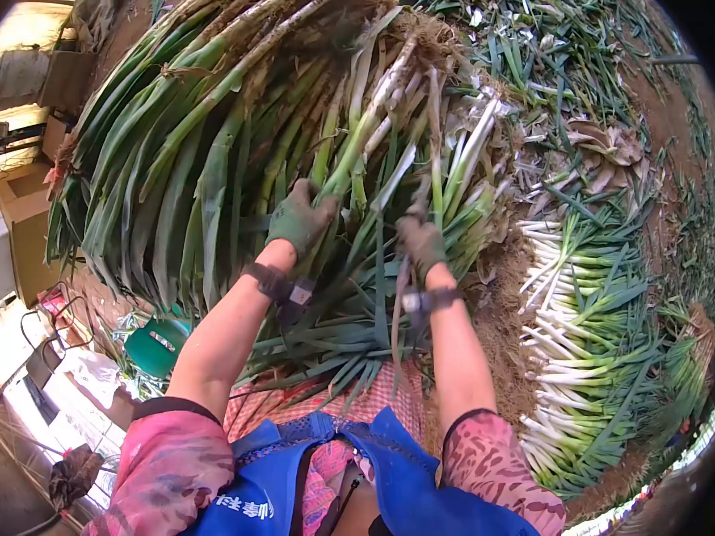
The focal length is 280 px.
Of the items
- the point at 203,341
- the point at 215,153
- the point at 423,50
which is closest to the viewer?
the point at 203,341

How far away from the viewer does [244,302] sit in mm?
310

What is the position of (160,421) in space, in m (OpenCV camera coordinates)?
(-0.162, 0.129, 0.158)

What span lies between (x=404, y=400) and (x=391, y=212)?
16.85 inches

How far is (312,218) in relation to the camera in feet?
1.233

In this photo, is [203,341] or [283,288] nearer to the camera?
[203,341]

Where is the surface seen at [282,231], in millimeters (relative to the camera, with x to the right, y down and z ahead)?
(-101, -49, 362)

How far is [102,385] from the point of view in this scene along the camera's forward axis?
1.260 meters

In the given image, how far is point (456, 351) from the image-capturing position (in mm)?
376

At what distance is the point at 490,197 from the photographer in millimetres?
675

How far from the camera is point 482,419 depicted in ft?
0.863

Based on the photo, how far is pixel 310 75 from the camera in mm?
421

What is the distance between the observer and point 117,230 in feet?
1.138

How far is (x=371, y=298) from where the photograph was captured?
56.4 centimetres

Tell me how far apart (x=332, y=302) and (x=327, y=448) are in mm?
376

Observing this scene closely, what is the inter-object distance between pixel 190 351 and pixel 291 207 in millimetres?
235

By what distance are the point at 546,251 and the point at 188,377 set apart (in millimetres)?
1229

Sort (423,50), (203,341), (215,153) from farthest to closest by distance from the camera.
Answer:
(423,50) > (215,153) > (203,341)

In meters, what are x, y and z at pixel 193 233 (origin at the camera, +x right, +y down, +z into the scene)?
(-0.272, -0.060, 0.400)

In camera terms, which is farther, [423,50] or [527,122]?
[527,122]

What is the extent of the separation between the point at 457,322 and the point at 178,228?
471 millimetres

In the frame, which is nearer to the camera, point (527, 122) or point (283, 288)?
point (283, 288)

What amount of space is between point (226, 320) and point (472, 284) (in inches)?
42.34
